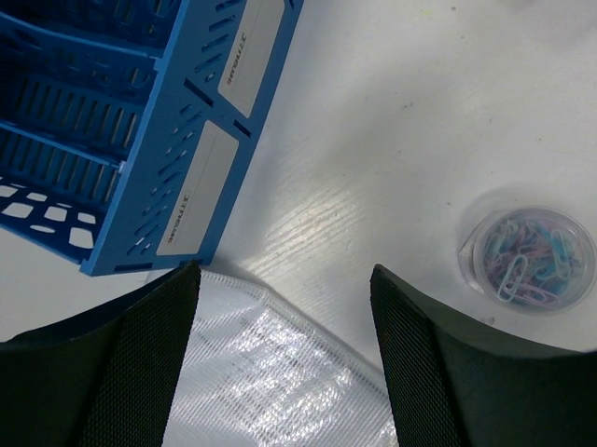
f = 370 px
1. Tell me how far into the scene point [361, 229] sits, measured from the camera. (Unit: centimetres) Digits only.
26.8
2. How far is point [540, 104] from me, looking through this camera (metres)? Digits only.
0.244
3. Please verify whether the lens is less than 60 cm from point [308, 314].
Yes
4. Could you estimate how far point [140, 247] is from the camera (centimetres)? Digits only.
20.0
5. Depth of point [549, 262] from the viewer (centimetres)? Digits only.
19.8
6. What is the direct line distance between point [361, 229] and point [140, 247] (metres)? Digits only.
0.150
